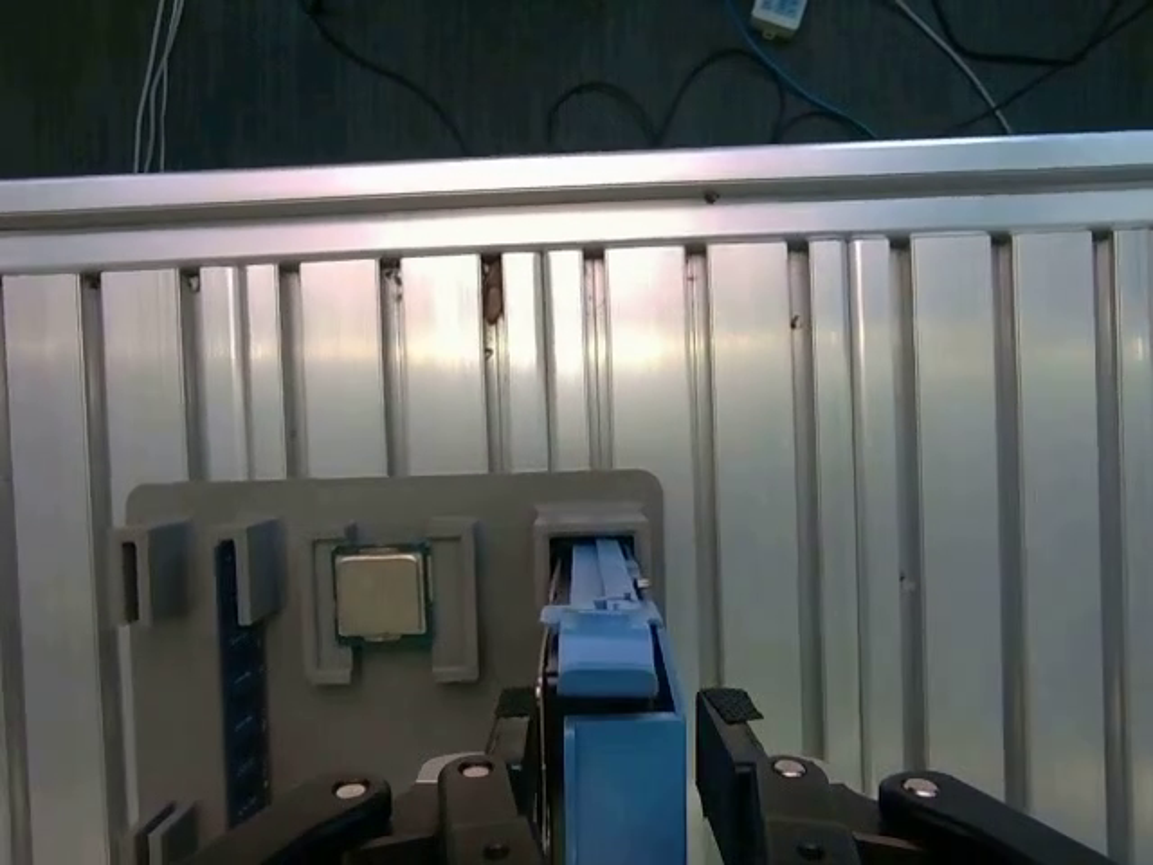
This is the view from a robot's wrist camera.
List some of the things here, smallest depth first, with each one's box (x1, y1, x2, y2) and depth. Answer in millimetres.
1. dark blue RAM module: [214, 541, 270, 827]; 257 mm
2. cpu chip: [335, 548, 427, 642]; 259 mm

